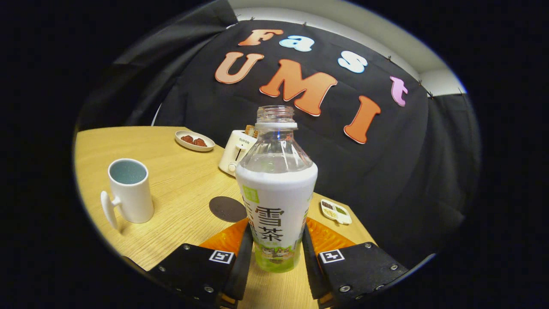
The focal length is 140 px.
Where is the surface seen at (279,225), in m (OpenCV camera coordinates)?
(0.001, 0.053, 0.091)

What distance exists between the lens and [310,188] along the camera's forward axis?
87 mm

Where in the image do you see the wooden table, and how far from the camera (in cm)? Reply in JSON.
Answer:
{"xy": [180, 180], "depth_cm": 27.7}

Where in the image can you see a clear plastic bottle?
(276, 189)

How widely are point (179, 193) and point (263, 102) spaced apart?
565mm

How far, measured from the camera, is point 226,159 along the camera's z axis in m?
0.399

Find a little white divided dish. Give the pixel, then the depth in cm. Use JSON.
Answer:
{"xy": [335, 211], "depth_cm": 46.6}

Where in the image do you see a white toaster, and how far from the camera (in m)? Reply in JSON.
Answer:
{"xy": [235, 151], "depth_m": 0.390}

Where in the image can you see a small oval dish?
(194,140)

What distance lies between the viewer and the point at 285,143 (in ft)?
0.290

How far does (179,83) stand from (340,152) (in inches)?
45.83

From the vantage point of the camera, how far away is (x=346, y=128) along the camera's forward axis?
586 millimetres

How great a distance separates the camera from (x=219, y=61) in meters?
0.612

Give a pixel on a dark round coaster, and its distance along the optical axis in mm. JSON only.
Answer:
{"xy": [227, 209], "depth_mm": 264}

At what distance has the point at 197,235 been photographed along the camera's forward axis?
174 millimetres

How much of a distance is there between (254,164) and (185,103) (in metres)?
0.940

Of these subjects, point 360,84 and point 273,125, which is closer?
point 273,125

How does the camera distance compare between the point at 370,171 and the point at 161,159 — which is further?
the point at 370,171

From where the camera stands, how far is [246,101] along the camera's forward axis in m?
0.629

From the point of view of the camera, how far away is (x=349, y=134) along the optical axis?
23.25 inches

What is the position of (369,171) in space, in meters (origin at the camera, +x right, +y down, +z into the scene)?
(0.463, 0.064, 0.611)

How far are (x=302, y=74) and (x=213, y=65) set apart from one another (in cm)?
56.9
